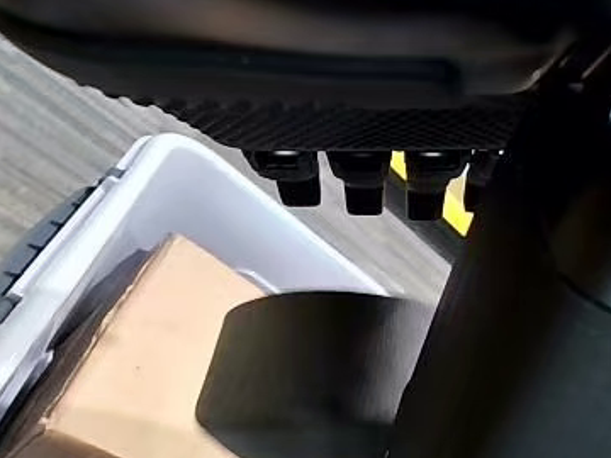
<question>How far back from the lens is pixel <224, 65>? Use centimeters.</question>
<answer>Around 5.9 cm.</answer>
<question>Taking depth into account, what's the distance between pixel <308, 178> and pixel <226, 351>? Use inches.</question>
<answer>Around 2.3 in.</answer>
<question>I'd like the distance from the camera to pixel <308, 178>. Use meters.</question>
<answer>Around 0.142 m.</answer>
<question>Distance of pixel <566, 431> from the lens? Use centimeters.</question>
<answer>Around 5.8 cm.</answer>
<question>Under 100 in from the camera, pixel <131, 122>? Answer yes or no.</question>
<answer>Yes.</answer>
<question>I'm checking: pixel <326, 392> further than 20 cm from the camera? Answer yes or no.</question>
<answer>No.</answer>
